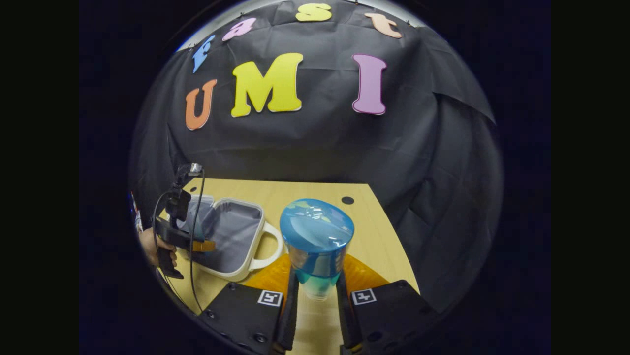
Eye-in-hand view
Does the spot at (x=382, y=103) lie beyond 10 inches of the camera?
Answer:
Yes.
From this vantage point, how far off is the spot at (x=429, y=159), in inches?
Answer:
28.2
Which would the camera see as farther away: the spot at (x=208, y=271) or the spot at (x=337, y=124)?
Answer:
spot at (x=337, y=124)
Compute the depth of the spot at (x=357, y=107) in camera coordinates. Measure in inches.
Answer:
22.5
